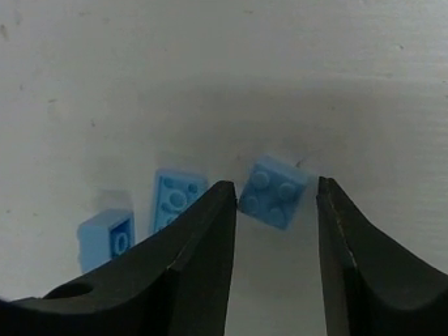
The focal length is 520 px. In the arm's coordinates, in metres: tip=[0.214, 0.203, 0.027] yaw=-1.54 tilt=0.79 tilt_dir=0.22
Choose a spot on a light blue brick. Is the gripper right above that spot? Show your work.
Light blue brick: pixel (274, 198)
Where the gripper would land: (278, 188)
Offset right in the image ≈ -0.002 m
Offset up in the image ≈ -0.003 m
Image right, in the arm's axes = (cos(yaw), sin(yaw)) = (cos(-1.54), sin(-1.54)) = (0.031, -1.000)
Image up, in the arm's axes = (-sin(yaw), cos(yaw)) = (1.000, 0.031)
Move = offset right × image right + offset up × image up = -0.002 × (0.031, -1.000) + (-0.003) × (1.000, 0.031) = (-0.003, 0.002) m
New position = tip + move = (0.214, 0.203) + (-0.003, 0.002) = (0.211, 0.205) m
Distance to move = √((-0.003)² + 0.002²) = 0.004 m
Lined up (within 0.02 m)? 0.004 < 0.02, so yes
